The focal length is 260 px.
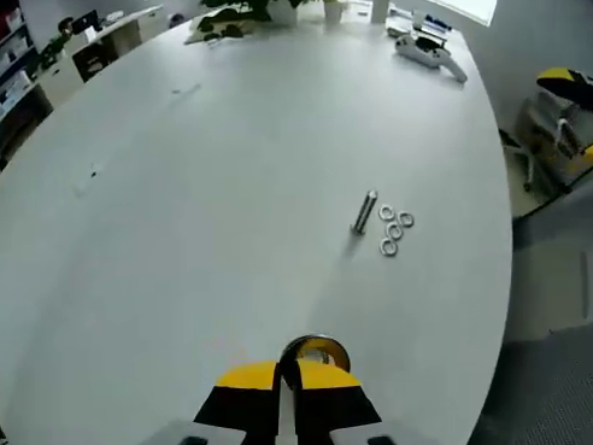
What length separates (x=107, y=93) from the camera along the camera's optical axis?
0.47m

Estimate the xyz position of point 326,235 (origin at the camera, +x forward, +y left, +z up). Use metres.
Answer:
(0.252, -0.029, -0.013)

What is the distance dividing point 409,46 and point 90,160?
0.77 meters

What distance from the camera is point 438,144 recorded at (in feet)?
1.11

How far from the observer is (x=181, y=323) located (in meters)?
0.20

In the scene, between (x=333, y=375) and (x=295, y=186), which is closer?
(x=333, y=375)

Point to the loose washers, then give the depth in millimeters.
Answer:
[393,229], 257 millimeters

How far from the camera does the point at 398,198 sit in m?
0.28

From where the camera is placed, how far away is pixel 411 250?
0.24m

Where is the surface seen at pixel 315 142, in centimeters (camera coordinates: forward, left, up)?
(32.3, -2.5, 10.4)

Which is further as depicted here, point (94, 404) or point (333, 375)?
point (94, 404)

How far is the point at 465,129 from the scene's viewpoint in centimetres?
37.3

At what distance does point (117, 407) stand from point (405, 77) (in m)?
0.72

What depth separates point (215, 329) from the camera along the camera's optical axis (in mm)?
201

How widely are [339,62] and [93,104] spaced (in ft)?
2.00

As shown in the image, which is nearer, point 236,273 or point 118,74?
point 236,273

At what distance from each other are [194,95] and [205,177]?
0.22 meters

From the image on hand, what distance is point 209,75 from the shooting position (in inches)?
17.47
